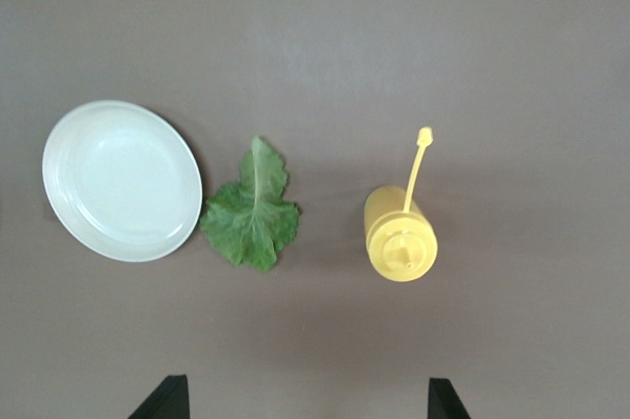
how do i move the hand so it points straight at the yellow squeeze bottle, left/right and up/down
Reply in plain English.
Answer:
Roughly 68 mm right and 33 mm up.
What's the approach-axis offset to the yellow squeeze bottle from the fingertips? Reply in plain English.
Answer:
The yellow squeeze bottle is 201 mm ahead.
